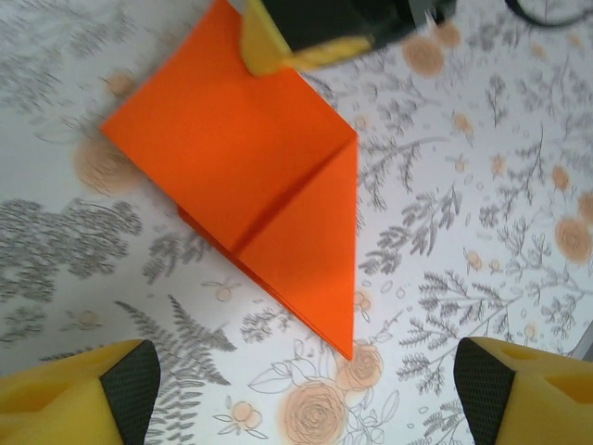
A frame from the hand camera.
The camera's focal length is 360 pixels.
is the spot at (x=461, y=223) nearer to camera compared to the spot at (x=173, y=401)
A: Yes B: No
B
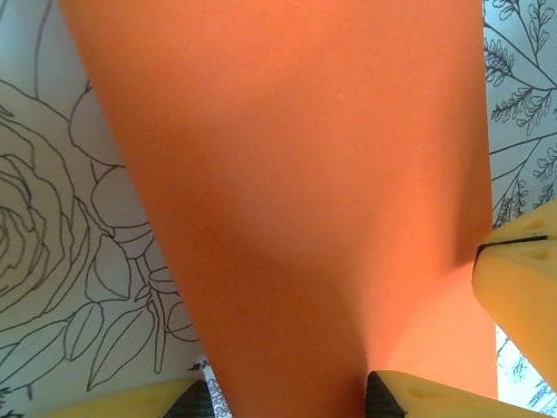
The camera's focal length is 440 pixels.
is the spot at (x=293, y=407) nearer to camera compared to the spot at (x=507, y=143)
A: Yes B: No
A
